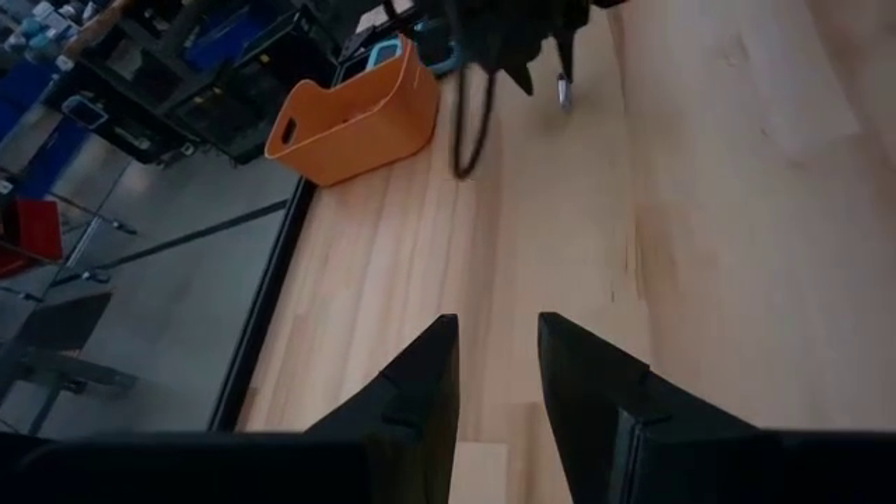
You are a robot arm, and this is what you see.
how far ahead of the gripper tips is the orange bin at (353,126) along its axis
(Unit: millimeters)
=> 393
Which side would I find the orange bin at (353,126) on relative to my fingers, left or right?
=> left
